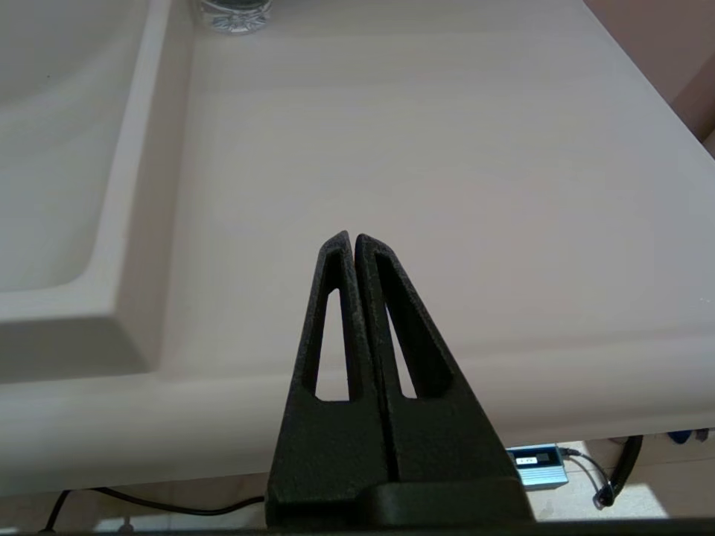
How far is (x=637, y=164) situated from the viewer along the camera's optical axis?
342 mm

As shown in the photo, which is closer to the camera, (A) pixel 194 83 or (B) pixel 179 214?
(B) pixel 179 214

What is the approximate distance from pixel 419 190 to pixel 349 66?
143mm

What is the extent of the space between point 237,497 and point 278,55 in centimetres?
80.5

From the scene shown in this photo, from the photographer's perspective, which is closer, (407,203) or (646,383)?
(646,383)

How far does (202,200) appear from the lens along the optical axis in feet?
0.987

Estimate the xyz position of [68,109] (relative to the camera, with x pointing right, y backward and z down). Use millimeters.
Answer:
(-245, -387, -134)

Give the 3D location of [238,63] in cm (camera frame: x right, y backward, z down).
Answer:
(-9.8, -38.7, -16.8)

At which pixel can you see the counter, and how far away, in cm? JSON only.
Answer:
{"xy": [439, 148], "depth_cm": 34.0}

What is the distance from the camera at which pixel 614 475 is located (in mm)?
1067

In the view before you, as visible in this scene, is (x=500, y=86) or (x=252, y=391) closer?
(x=252, y=391)

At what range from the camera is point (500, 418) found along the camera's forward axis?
0.781ft

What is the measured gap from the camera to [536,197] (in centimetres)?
31.8

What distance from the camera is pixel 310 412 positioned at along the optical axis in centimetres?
7.8

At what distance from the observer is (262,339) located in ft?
0.804

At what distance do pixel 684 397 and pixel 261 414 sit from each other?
215 millimetres

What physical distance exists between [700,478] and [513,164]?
112.5cm

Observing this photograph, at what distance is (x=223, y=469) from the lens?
9.18 inches
